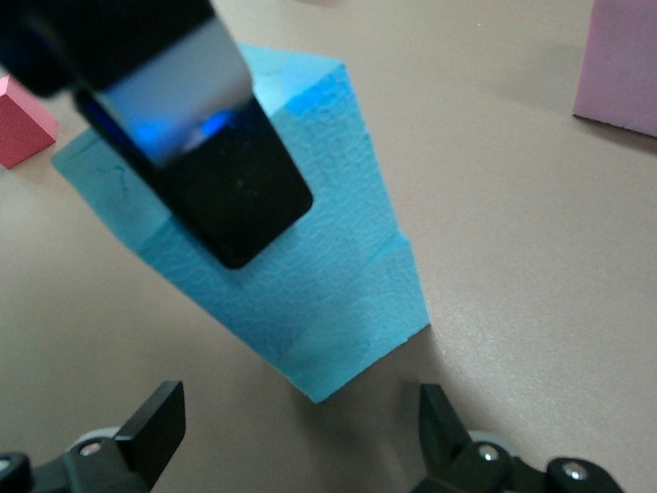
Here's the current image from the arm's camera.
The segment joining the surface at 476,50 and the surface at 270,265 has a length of 0.265 m.
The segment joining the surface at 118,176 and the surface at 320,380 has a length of 0.106 m.
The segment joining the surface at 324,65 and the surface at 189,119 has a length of 0.033 m.
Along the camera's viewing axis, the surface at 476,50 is 0.288 m out.
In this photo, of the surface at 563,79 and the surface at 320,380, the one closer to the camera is the surface at 320,380.
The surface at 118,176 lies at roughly 0.093 m from the camera.
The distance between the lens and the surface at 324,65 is 0.086 m.
